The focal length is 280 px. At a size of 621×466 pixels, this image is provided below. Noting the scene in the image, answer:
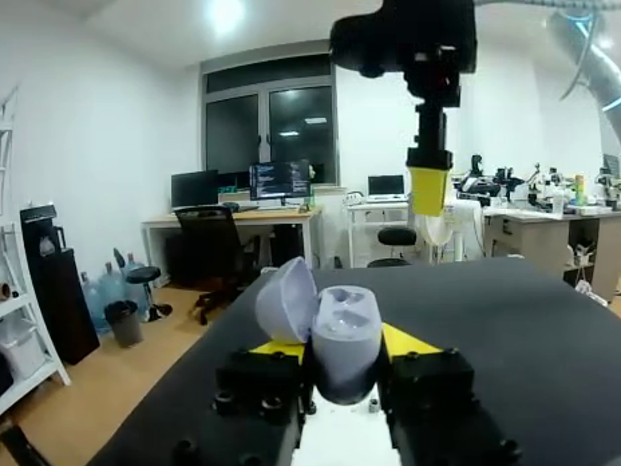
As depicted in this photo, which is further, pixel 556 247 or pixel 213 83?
pixel 213 83

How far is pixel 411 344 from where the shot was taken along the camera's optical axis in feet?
0.307

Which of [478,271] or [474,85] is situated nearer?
[478,271]

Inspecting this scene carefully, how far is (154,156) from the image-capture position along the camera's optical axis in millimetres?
2540

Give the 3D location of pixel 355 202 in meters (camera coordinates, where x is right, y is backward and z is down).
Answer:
(0.374, -2.328, -0.252)

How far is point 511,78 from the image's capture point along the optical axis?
204.0 cm

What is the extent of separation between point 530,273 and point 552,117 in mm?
2875

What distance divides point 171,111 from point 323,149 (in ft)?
5.924

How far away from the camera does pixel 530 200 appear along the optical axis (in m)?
1.794

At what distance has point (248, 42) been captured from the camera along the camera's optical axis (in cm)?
243.9

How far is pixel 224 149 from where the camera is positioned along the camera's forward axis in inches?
123.32

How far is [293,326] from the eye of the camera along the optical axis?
0.098 meters

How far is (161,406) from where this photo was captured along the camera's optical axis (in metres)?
0.239

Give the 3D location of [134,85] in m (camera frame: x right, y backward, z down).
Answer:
(-1.783, -2.086, -1.394)

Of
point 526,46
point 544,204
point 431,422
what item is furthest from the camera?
point 526,46

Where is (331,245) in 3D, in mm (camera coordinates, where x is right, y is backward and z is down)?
(201, -2741, 124)

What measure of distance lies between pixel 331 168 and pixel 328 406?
2809 mm

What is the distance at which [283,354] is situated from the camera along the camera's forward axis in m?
0.091

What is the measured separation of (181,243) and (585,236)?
3.522 metres

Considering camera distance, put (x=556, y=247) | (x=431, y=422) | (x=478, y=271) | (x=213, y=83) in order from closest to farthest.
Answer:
(x=431, y=422)
(x=478, y=271)
(x=556, y=247)
(x=213, y=83)

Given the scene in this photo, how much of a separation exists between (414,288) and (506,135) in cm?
263.4

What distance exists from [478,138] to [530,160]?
2.108ft

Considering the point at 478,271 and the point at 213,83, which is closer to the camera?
the point at 478,271
